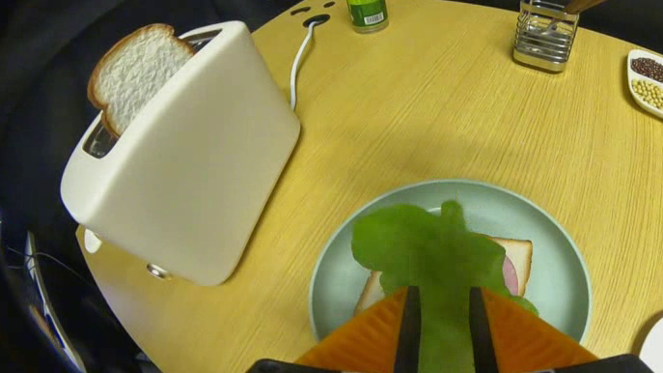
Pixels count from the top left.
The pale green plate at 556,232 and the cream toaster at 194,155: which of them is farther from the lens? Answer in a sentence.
In terms of distance to the camera, between the pale green plate at 556,232 and the cream toaster at 194,155 the larger belongs to the cream toaster.
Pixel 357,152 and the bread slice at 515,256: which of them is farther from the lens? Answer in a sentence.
In terms of distance to the camera, between pixel 357,152 and the bread slice at 515,256 the larger belongs to pixel 357,152.
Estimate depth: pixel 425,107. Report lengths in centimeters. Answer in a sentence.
Pixel 425,107 is at a depth of 33.7 centimeters.
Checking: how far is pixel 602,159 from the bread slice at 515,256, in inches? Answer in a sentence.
The 3D distance between pixel 602,159 and the bread slice at 515,256 comes to 6.6 inches.
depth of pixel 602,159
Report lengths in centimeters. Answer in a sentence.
The estimated depth of pixel 602,159 from the camera is 22.9 centimeters.
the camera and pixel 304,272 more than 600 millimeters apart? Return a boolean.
false
